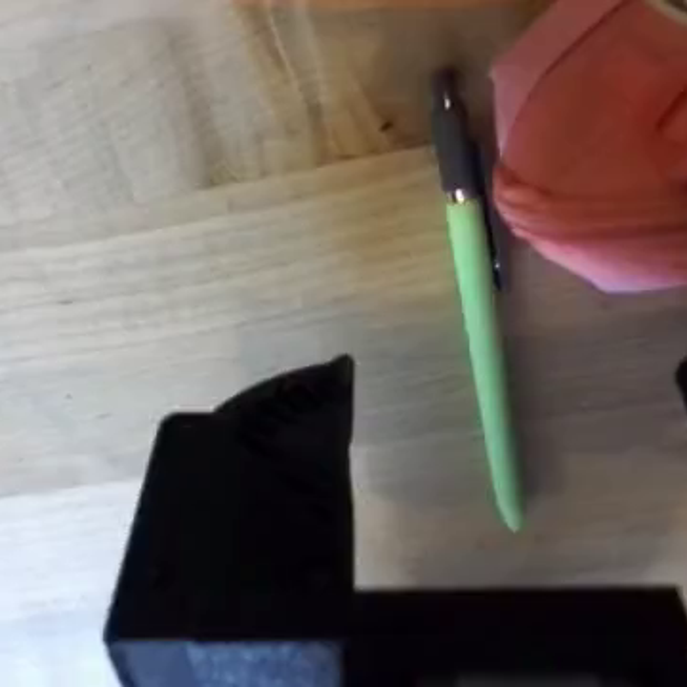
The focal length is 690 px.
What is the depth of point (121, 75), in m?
0.197
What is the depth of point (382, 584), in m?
0.264
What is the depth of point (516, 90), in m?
0.167
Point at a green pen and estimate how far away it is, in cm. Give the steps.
Location: (474, 247)
Edges: (444, 73), (519, 527)
Span in pixels = √((519 - 444)² + (527 - 73)²) = 460 px
Physical span ≈ 14.8 cm
Distance = focal length × physical span / span in pixels = 690 × 14.8 / 460 = 22.2 cm
